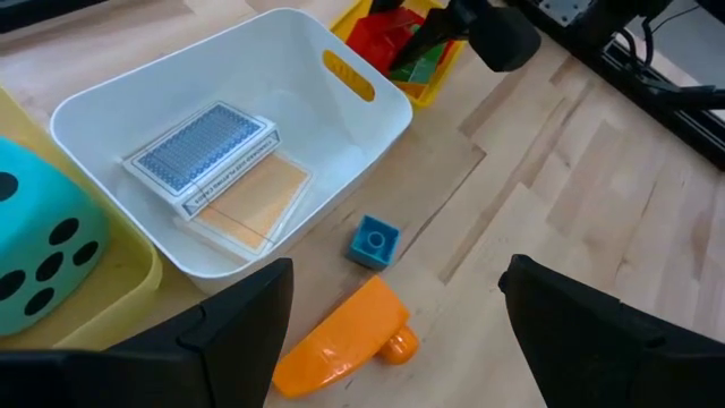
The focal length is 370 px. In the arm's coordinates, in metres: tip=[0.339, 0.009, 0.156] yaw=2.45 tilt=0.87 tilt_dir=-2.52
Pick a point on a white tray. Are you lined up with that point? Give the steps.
White tray: at (374, 108)
Where the gripper would land if it went straight down: (318, 337)
Offset right in the image ~ 0.031 m
Offset up in the image ~ 0.174 m
Image right, in the arm's axes = (cos(yaw), sin(yaw)) = (cos(2.45), sin(2.45)) = (-0.770, 0.638)
Image up, in the arm's axes = (-sin(yaw), cos(yaw)) = (-0.638, -0.770)
Move = offset right * image right + offset up * image up = 0.031 * (-0.770, 0.638) + 0.174 * (-0.638, -0.770) = (-0.135, -0.114) m
Target = tip + move = (0.339, 0.009) + (-0.135, -0.114) = (0.204, -0.105) m
Distance to move = sqrt((-0.135)**2 + (-0.114)**2) = 0.177 m
Lined up (within 0.02 m)? 0.177 >= 0.02, so no
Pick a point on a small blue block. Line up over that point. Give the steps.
Small blue block: at (374, 240)
Where the gripper would land if it went straight down: (318, 337)
Offset right in the image ~ 0.043 m
Offset up in the image ~ 0.076 m
Image right, in the arm's axes = (cos(yaw), sin(yaw)) = (cos(2.45), sin(2.45)) = (-0.770, 0.638)
Image up, in the arm's axes = (-sin(yaw), cos(yaw)) = (-0.638, -0.770)
Move = offset right * image right + offset up * image up = 0.043 * (-0.770, 0.638) + 0.076 * (-0.638, -0.770) = (-0.082, -0.031) m
Target = tip + move = (0.339, 0.009) + (-0.082, -0.031) = (0.257, -0.022) m
Distance to move = sqrt((-0.082)**2 + (-0.031)**2) = 0.088 m
Lined up before moving (within 0.02 m)? 0.088 >= 0.02, so no
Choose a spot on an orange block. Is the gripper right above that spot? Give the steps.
Orange block: at (339, 348)
Where the gripper would land if it went straight down: (318, 337)
Offset right in the image ~ 0.014 m
Offset up in the image ~ -0.006 m
Image right, in the arm's axes = (cos(yaw), sin(yaw)) = (cos(2.45), sin(2.45)) = (-0.770, 0.638)
Image up, in the arm's axes = (-sin(yaw), cos(yaw)) = (-0.638, -0.770)
Move = offset right * image right + offset up * image up = 0.014 * (-0.770, 0.638) + (-0.006) * (-0.638, -0.770) = (-0.007, 0.014) m
Target = tip + move = (0.339, 0.009) + (-0.007, 0.014) = (0.332, 0.023) m
Distance to move = sqrt((-0.007)**2 + 0.014**2) = 0.016 m
Lined up (within 0.02 m)? 0.016 < 0.02, so yes
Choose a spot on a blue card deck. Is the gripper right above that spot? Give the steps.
Blue card deck: at (204, 153)
Where the gripper would land if it went straight down: (318, 337)
Offset right in the image ~ -0.088 m
Offset up in the image ~ 0.116 m
Image right, in the arm's axes = (cos(yaw), sin(yaw)) = (cos(2.45), sin(2.45)) = (-0.770, 0.638)
Image up, in the arm's axes = (-sin(yaw), cos(yaw)) = (-0.638, -0.770)
Move = offset right * image right + offset up * image up = -0.088 * (-0.770, 0.638) + 0.116 * (-0.638, -0.770) = (-0.006, -0.145) m
Target = tip + move = (0.339, 0.009) + (-0.006, -0.145) = (0.333, -0.136) m
Distance to move = sqrt((-0.006)**2 + (-0.145)**2) = 0.145 m
Lined up (within 0.02 m)? 0.145 >= 0.02, so no
